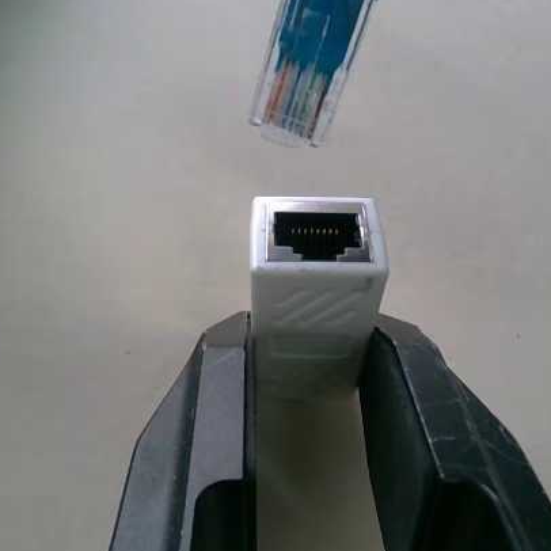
Based on the photo, the length of the white coupler located at column 316, row 293 is estimated at 36 millimetres.
From the image, the width of the white coupler located at column 316, row 293 is estimated at 20 millimetres.
